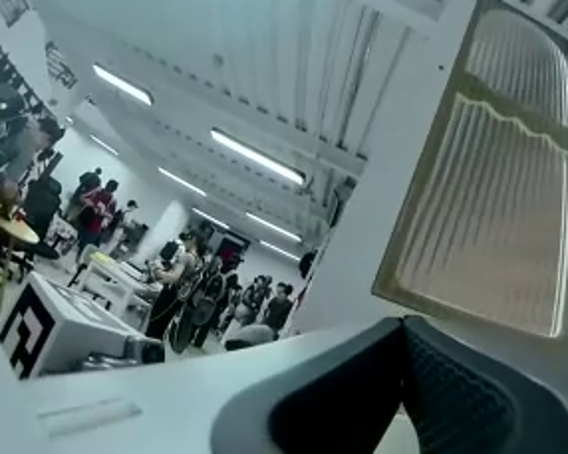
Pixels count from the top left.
<question>Say which is nearer to the lens: point (x=495, y=276) or point (x=167, y=201). Tell me briefly.</question>
<answer>Point (x=495, y=276) is closest.</answer>
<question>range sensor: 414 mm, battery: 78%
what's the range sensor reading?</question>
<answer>414 mm</answer>
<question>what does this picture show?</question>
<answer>a slanted gripper-camera view of a crowded workshop-like room, with dark gripper fingers up close and people standing in the background.</answer>
<question>How far is point (x=342, y=16) from where the picture was taken? Use metres. A rough figure will do. Tell me briefly.</question>
<answer>Looks like 1.7 m.</answer>
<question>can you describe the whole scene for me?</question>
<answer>it's a tilted view of a busy indoor room with a white ceiling and rows of bright tube lights. groups of people are standing around tables in the background, and there's a white box with a black and white marker pattern on the left. a ribbed, see-through panel in a tan frame is at the upper right, with dark gripper fingers at the bottom.</answer>
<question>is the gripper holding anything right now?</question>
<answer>it doesn't look like it's holding anything that i can make out.</answer>
